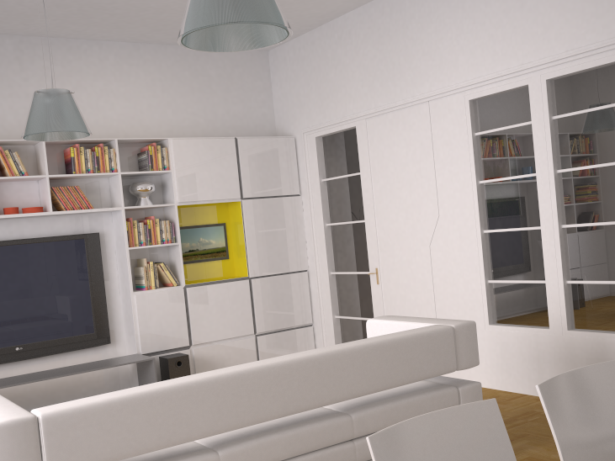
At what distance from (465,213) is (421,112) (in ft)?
3.30

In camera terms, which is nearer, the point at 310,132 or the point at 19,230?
the point at 19,230

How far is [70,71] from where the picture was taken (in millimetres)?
7233

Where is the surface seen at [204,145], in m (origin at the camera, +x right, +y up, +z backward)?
(-1.04, 0.85, -7.56)

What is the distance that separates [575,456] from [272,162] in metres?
6.05

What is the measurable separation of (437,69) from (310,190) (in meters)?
2.18

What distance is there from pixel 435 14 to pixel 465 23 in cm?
37

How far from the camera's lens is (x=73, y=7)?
6326mm

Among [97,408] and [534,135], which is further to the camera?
[534,135]

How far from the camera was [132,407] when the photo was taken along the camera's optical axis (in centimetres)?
307

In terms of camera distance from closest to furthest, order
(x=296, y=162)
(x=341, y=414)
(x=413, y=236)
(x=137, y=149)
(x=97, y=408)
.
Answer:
(x=97, y=408) → (x=341, y=414) → (x=413, y=236) → (x=137, y=149) → (x=296, y=162)

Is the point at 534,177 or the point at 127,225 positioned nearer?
the point at 534,177

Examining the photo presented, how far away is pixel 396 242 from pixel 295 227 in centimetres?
152

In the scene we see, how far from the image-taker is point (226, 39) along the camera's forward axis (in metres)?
3.21

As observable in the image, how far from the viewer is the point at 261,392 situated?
11.2ft

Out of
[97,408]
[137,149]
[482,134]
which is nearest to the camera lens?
[97,408]

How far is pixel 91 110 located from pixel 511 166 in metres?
4.05

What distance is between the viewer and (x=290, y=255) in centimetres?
807

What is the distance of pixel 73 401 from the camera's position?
303 centimetres

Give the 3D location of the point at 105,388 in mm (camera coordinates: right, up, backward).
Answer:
(-1947, -1521, -7164)

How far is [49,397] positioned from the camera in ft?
22.5

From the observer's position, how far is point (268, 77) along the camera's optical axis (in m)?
8.50

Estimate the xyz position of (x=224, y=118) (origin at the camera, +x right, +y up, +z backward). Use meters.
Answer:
(-0.90, 1.22, -8.15)
